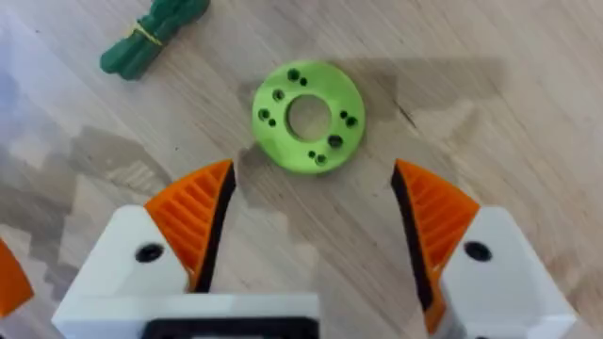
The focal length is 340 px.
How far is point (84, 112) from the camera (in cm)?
29.9
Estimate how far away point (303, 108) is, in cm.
28.3
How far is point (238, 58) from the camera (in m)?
0.282
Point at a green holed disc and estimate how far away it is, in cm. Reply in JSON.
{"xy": [304, 78], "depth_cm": 26.7}
